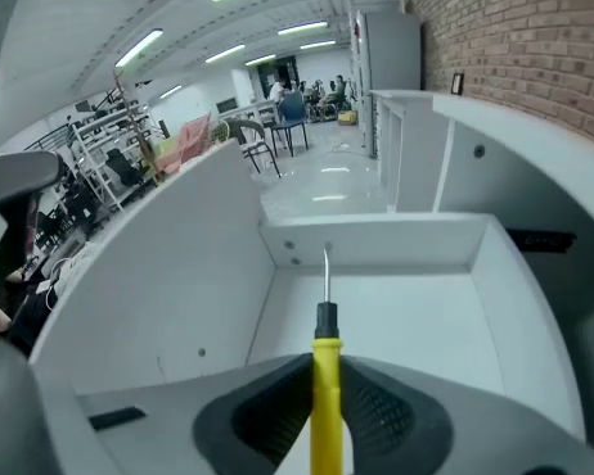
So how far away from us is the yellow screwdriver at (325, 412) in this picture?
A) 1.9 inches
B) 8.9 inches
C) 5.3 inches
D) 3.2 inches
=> D) 3.2 inches
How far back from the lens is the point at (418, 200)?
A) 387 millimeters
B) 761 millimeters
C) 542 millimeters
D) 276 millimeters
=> B) 761 millimeters
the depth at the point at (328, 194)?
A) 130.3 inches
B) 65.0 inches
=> B) 65.0 inches
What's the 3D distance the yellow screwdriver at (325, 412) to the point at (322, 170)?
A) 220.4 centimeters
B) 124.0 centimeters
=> A) 220.4 centimeters
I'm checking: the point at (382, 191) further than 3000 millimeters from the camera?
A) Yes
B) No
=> B) No
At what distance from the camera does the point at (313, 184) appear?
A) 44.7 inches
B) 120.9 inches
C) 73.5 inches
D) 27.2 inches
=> C) 73.5 inches
